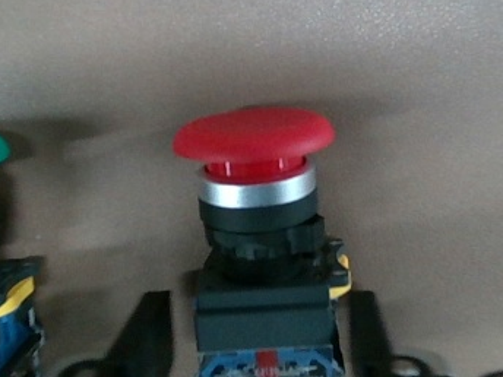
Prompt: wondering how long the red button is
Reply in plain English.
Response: The actual length of the red button is close to 0.038m.

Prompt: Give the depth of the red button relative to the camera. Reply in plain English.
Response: Seen from the camera, the red button lies at a depth of 0.134m.

